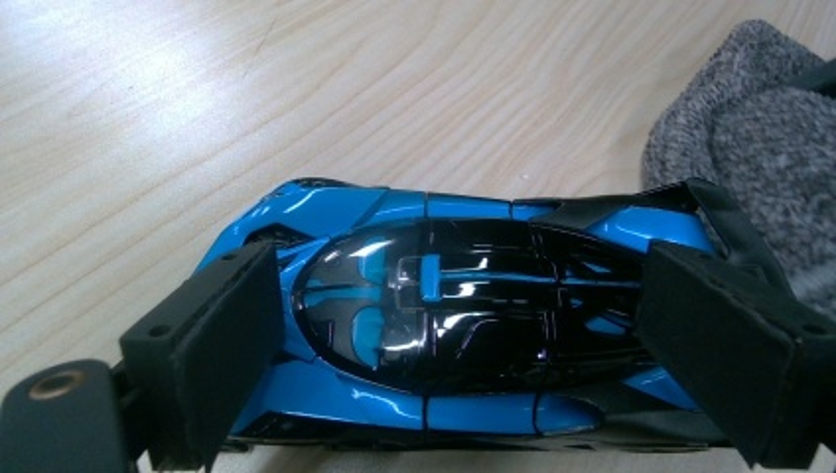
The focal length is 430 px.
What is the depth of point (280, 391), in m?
0.084
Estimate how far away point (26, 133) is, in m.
0.148
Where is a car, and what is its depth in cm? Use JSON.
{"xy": [460, 343], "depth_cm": 9.4}
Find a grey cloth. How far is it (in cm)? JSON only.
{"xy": [744, 133], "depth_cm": 14.0}
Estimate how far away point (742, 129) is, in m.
0.142
